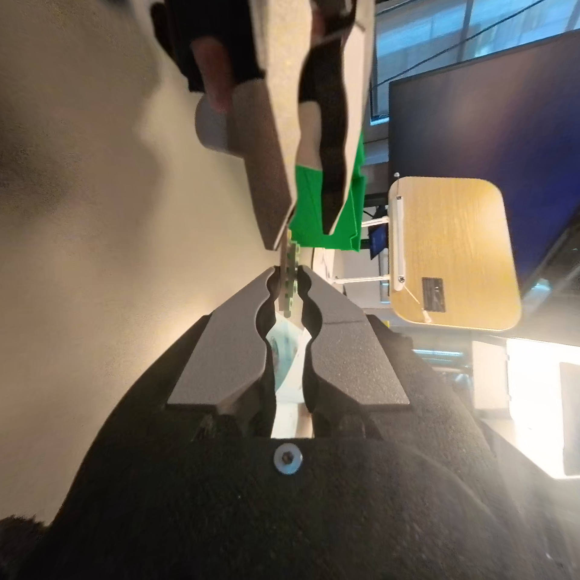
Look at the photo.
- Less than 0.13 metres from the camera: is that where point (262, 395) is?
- yes
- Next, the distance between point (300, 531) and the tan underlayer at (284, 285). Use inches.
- My estimate is 4.3 inches.
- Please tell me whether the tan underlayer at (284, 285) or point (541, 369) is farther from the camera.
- Point (541, 369) is more distant.
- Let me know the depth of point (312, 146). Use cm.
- Looks like 14.7 centimetres.
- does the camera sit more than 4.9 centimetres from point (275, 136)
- yes
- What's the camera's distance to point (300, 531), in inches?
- I'd estimate 1.6 inches.
